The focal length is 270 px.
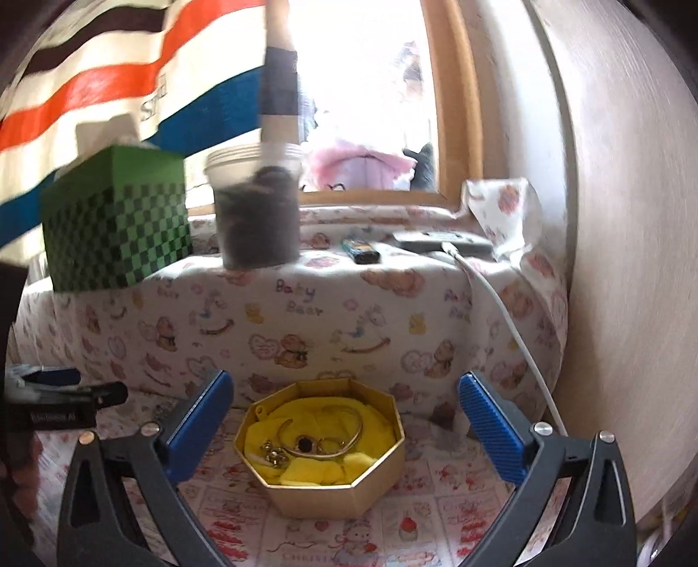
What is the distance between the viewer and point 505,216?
242 millimetres

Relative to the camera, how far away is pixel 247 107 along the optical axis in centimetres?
19.8

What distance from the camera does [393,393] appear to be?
23.9 cm

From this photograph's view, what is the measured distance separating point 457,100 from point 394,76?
118mm

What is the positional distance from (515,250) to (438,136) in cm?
20.8

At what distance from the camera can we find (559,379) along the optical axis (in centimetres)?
19.5

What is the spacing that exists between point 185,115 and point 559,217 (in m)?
0.42

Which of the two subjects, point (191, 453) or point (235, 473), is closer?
point (191, 453)

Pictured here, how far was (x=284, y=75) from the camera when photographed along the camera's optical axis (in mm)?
164

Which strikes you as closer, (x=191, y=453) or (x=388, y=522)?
(x=191, y=453)

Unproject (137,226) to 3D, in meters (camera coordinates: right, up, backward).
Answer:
(-0.200, 0.065, -0.191)

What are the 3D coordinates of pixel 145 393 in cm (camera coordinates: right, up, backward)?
(-25.0, -12.2, -24.4)

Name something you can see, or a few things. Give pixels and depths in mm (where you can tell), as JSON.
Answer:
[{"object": "white cable", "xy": [512, 324]}, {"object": "gold bangle", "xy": [349, 436]}, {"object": "lighter", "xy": [360, 251], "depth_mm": 220}, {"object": "green checkered box", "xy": [118, 236]}, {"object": "dark-stoned ring", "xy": [303, 444]}]

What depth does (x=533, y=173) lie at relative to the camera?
22.8 centimetres

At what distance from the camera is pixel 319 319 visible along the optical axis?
0.21 metres

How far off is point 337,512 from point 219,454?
0.12 metres

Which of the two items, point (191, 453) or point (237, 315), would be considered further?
point (237, 315)

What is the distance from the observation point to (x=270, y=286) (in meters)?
0.20
